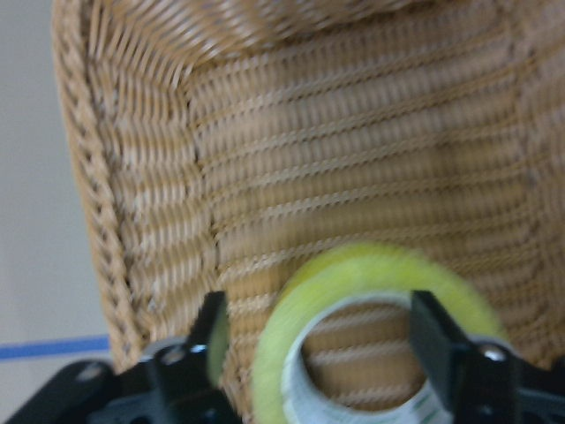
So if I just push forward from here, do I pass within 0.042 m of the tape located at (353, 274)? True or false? true
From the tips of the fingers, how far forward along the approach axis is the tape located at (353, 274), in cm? 0.9 cm
